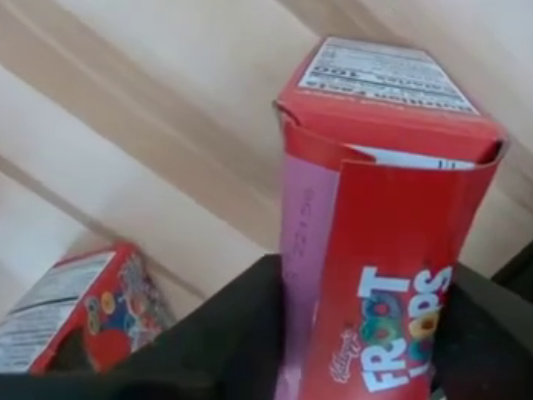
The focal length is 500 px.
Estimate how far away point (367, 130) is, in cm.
7.7
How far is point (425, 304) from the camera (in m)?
0.088
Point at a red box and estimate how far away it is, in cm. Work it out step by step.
Position in the image: (381, 237)
Opposite edges: (279, 240), (462, 241)
Size in pixels = √((462 - 279)² + (241 - 240)²) = 183 px
True size ≈ 3.2 cm
Distance = focal length · true size / size in pixels = 500 · 3.2 / 183 = 8.7 cm
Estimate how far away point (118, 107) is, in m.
0.209
